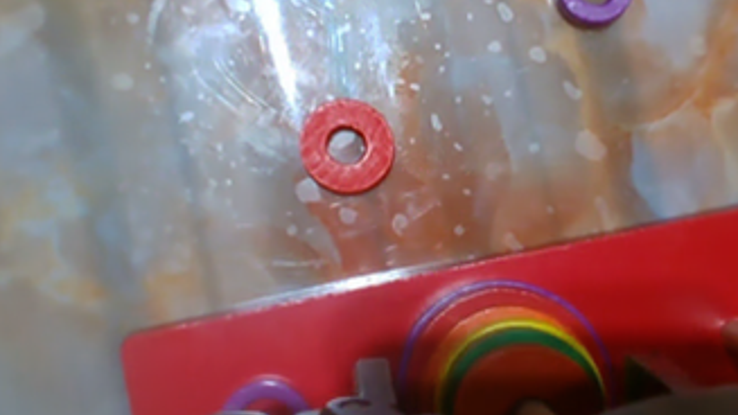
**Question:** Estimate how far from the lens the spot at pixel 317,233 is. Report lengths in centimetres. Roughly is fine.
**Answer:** The spot at pixel 317,233 sits about 26 cm away.

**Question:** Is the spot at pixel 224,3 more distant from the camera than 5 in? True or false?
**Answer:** True

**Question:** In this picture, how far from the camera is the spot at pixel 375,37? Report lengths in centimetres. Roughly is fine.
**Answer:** It's about 26 cm away.

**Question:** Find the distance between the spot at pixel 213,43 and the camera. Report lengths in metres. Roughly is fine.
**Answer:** Maybe 0.26 m.

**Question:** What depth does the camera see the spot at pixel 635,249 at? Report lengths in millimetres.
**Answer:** I'd say 261 mm.

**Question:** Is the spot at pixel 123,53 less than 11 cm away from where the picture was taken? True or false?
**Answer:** False

